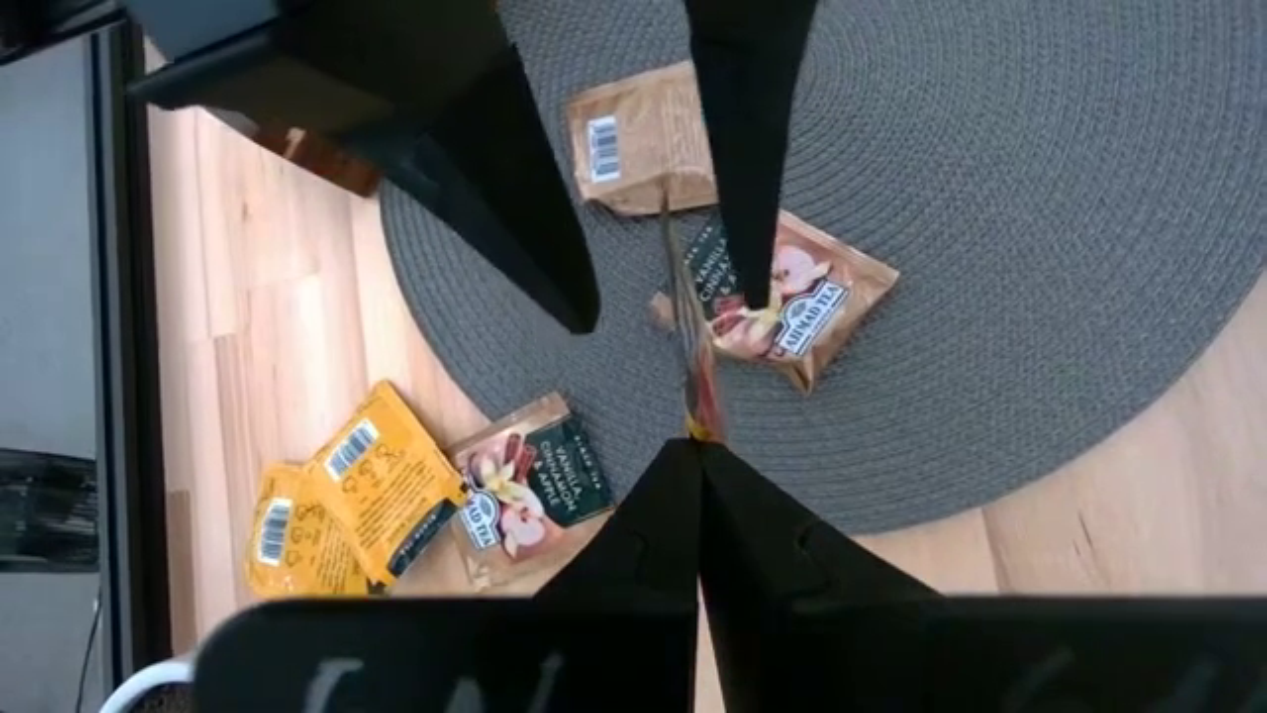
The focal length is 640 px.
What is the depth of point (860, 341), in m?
0.24
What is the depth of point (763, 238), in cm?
10.5
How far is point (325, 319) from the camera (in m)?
0.32
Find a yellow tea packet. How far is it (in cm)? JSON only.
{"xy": [385, 476], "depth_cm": 28.8}
